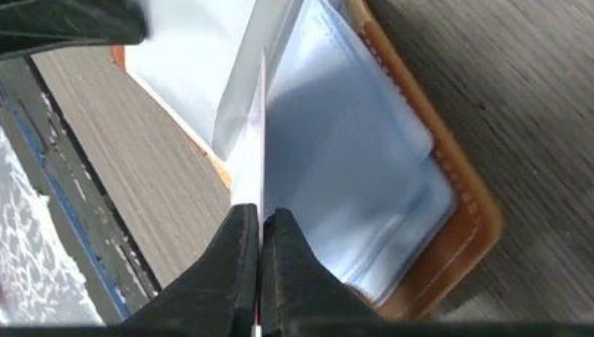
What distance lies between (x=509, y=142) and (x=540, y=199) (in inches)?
0.54

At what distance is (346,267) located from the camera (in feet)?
0.53

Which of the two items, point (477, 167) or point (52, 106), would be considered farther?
point (52, 106)

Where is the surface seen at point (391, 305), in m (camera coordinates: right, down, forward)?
(0.023, 0.033, 0.157)

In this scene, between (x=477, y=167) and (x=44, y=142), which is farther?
(x=44, y=142)

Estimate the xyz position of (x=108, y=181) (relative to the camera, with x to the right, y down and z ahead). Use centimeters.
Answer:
(-10.3, 0.7, 34.2)

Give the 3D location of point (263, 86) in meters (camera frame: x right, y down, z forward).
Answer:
(-0.009, -0.022, 0.170)

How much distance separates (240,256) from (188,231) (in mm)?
180

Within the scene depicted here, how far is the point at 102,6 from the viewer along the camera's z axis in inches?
7.87

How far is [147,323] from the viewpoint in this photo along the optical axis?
8.1 centimetres

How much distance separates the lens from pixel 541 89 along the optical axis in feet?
0.42

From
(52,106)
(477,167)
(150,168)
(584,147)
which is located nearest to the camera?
(584,147)

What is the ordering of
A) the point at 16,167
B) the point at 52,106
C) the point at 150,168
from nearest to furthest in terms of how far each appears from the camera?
1. the point at 150,168
2. the point at 52,106
3. the point at 16,167

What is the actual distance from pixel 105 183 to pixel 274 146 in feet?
0.68

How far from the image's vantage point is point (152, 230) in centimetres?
31.7

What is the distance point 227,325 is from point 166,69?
0.483ft

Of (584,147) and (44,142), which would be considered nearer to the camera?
(584,147)

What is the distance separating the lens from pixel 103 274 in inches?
15.57

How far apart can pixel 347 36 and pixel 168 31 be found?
3.02 inches

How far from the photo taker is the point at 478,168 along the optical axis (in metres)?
0.15

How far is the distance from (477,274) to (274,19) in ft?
0.27

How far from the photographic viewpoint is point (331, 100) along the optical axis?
0.15 meters

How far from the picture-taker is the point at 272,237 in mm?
120
